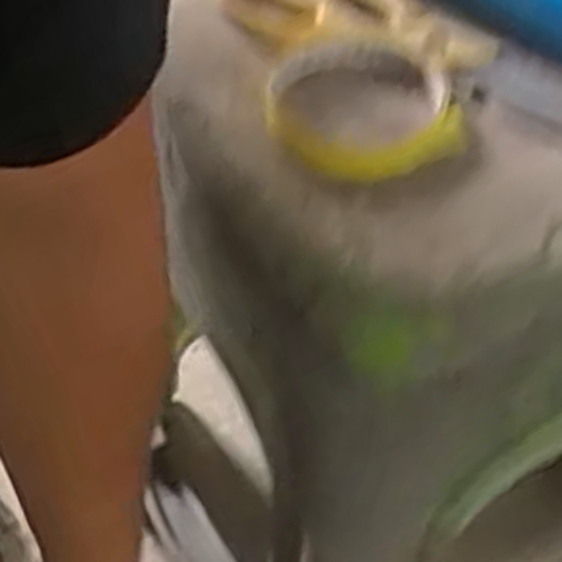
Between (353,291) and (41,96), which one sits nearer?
(41,96)

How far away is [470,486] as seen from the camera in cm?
52.5

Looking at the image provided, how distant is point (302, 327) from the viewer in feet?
1.53

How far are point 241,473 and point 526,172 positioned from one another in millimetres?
551

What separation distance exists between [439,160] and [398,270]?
0.07m

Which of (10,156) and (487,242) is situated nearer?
(10,156)

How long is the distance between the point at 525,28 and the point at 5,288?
287 mm

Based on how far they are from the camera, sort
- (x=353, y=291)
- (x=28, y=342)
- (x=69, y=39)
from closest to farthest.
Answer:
(x=69, y=39) < (x=28, y=342) < (x=353, y=291)

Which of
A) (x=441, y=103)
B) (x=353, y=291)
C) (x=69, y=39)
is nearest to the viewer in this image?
(x=69, y=39)

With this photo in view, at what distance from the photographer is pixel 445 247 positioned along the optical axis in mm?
453

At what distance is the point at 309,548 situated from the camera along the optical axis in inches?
21.40

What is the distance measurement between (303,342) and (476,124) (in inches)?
5.22

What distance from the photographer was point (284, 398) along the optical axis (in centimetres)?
50.5

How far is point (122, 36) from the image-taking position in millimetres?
326

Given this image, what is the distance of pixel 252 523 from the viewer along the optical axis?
94.1 centimetres

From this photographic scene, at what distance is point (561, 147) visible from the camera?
19.53 inches

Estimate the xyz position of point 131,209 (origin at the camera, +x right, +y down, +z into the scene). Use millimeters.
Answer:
(-58, -28, 406)

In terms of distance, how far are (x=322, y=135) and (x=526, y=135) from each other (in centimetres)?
9.4

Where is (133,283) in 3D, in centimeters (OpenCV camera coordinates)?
(-5.9, 0.1, 41.5)

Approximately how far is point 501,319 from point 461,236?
40 millimetres

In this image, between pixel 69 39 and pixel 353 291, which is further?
pixel 353 291

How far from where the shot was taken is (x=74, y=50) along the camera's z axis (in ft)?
1.06

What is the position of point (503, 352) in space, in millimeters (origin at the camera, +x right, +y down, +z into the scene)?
(98, 32, 464)
